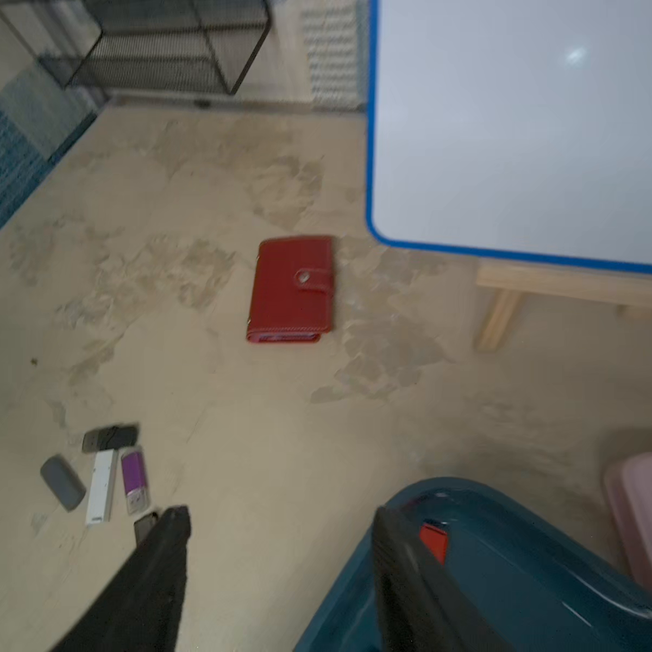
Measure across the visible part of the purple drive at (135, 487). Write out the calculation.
Physical span ≈ 5.5 cm
Edge pixels: (129, 446), (139, 511)
Span in the image = √((139 - 129)² + (511 - 446)²) = 66 px
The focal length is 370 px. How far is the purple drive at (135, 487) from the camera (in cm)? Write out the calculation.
Depth = focal length · physical span / span in the image = 370 · 5.5 / 66 = 30.8 cm
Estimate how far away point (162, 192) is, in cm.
51.8
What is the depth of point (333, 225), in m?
0.40
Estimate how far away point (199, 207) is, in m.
0.48
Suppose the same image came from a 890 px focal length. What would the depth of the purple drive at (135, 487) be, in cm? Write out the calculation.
Depth = focal length · physical span / span in the image = 890 · 5.5 / 66 = 74.2 cm
